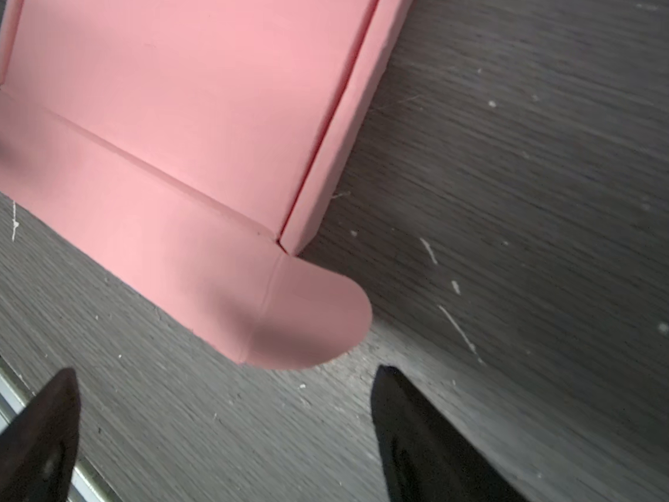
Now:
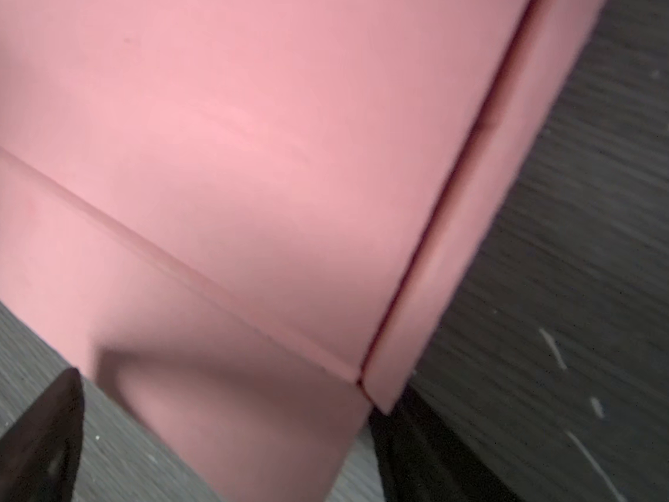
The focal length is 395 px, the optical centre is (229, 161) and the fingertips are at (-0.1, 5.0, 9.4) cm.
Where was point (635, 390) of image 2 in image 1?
[476, 272]
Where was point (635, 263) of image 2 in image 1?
[472, 190]
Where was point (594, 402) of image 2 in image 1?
[454, 283]
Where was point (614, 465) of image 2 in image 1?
[467, 324]
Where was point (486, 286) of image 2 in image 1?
[388, 213]
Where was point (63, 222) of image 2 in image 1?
[101, 162]
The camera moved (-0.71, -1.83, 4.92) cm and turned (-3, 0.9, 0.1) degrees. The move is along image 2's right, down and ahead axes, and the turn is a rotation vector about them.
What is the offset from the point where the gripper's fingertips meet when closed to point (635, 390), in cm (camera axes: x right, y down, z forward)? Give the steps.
Same point in image 1: (476, 272)
Lens distortion: small
Without the rotation = (476, 272) rotated by (3, -0.9, -0.1) degrees = (464, 249)
Shift in x = 464 - 635 = -171 px
Pixels from centre = 464 - 229 = 235 px
Depth = (focal length · move right - pixels from centre · move ahead) / shift = (395 · (-0.71) - 235 · 4.92) / (-171) = (-280.45 - 1156.2) / (-171) = -1436.65 / (-171) = 8.4 cm
Right of the camera ≈ 8.7 cm
Down from the camera ≈ 4.6 cm
Offset = (right, down, depth) - fingertips = (8.7, 4.6, 8.4) - (-0.1, 5.0, 9.4) = (8.8, -0.4, -1.0) cm
If I closed now, would that point be between the fingertips? no
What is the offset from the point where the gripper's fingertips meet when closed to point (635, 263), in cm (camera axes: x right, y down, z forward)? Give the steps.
Same point in image 1: (472, 190)
Lens distortion: small
Without the rotation = (472, 190) rotated by (3, -0.9, -0.1) degrees = (463, 169)
Shift in x = 463 - 635 = -172 px
Pixels from centre = 463 - 229 = 234 px
Depth = (focal length · move right - pixels from centre · move ahead) / shift = (395 · (-0.71) - 234 · 4.92) / (-172) = (-280.45 - 1151.28) / (-172) = -1431.73 / (-172) = 8.3 cm
Right of the camera ≈ 8.6 cm
Down from the camera ≈ 2.0 cm
Offset = (right, down, depth) - fingertips = (8.6, 2.0, 8.3) - (-0.1, 5.0, 9.4) = (8.7, -3.0, -1.1) cm
If I closed now, would that point be between the fingertips? no
